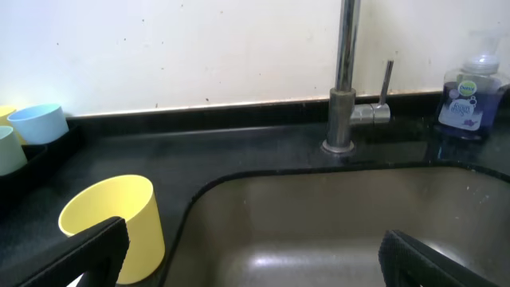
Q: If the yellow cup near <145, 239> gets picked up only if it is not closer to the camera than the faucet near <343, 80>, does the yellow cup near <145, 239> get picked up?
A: No
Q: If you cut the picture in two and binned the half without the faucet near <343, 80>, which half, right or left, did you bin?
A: Left
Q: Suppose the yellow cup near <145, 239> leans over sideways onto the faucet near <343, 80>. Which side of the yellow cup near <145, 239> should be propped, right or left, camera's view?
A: Right
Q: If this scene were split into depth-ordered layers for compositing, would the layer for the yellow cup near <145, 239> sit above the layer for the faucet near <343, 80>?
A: Yes
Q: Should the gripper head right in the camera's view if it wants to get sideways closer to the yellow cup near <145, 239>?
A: No
